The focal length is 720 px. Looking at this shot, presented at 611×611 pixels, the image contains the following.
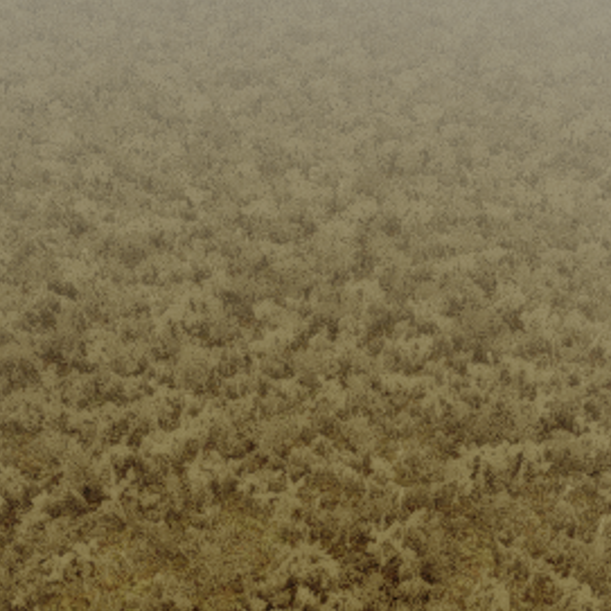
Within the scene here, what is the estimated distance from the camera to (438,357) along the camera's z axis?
1000 cm

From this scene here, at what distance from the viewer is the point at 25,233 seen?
12.1m

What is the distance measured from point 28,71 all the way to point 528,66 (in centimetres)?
1175

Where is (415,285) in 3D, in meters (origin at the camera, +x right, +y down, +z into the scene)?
(1.73, -0.26, 11.18)

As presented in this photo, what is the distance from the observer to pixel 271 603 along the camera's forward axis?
6.75m

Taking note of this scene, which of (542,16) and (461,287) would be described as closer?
(461,287)

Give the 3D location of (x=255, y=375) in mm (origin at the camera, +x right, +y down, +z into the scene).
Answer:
(-608, 921, 9122)

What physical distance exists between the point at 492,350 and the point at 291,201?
4821 millimetres

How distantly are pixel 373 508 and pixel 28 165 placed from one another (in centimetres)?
938

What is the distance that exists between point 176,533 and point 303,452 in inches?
68.4

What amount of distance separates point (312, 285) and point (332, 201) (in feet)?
8.91

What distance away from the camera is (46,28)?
1993cm

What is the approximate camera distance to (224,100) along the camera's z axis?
16315 millimetres

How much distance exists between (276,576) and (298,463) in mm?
1581

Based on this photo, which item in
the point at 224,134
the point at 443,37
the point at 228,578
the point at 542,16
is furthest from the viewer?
the point at 542,16

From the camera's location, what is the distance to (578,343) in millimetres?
10372

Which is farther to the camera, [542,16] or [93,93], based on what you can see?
[542,16]

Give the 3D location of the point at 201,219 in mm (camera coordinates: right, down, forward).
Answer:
(-1691, -1350, 12410)

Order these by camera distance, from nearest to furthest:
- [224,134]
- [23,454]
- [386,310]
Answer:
1. [23,454]
2. [386,310]
3. [224,134]

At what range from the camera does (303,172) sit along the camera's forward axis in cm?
1456

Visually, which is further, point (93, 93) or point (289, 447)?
point (93, 93)

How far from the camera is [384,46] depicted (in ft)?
63.5

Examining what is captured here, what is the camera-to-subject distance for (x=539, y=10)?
72.7ft
